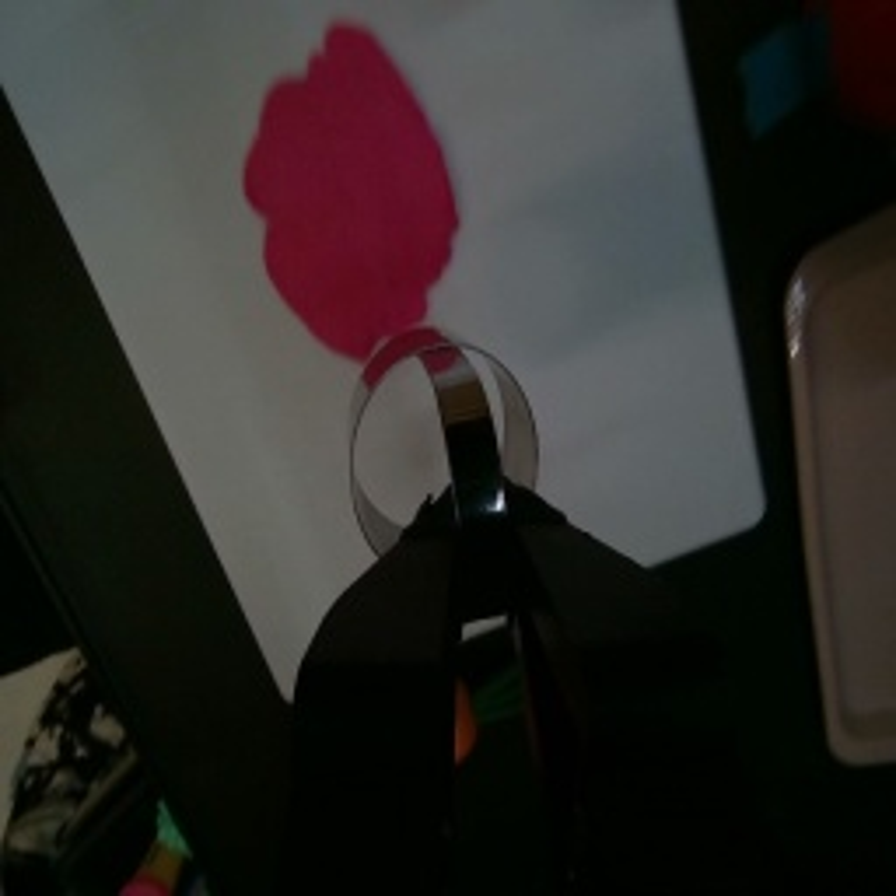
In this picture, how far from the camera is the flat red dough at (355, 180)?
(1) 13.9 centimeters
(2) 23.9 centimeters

2

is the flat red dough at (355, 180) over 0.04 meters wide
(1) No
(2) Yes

2

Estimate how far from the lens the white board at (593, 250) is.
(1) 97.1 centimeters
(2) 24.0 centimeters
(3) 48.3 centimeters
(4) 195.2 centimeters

2

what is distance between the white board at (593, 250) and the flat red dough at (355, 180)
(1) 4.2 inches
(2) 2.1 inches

1

